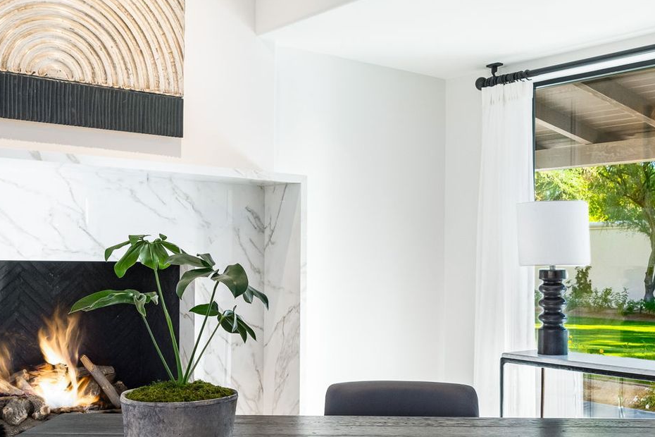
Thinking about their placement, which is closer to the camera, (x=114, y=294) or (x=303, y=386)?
(x=114, y=294)

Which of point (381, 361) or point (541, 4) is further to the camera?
point (381, 361)

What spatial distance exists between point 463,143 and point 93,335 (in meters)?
2.26

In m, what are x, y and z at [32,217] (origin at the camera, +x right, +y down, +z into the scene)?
(-1.18, 0.00, 3.56)

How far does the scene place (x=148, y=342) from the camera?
4.28 meters

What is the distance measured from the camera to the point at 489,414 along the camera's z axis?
4.47 m

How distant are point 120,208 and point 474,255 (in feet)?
6.56

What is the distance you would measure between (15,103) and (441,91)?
242 cm

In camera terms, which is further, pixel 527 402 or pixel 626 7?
pixel 527 402

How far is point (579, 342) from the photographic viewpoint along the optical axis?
4.42 metres

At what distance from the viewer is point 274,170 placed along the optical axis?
426 centimetres

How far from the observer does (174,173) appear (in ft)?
12.5

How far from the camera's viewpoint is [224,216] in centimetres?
412

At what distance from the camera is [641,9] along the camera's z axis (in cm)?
359

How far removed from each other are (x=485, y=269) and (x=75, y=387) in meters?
2.16

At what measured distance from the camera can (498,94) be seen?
4.60m

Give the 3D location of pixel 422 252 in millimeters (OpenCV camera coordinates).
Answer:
(545, 198, 4855)

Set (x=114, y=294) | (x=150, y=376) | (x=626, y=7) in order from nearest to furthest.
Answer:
1. (x=114, y=294)
2. (x=626, y=7)
3. (x=150, y=376)

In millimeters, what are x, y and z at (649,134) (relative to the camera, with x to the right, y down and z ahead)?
(1582, -411, 4113)

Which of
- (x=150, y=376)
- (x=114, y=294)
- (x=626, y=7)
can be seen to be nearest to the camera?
(x=114, y=294)

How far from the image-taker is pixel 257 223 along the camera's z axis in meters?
4.24

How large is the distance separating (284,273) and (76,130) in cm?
114

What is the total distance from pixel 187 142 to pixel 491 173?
1.64m
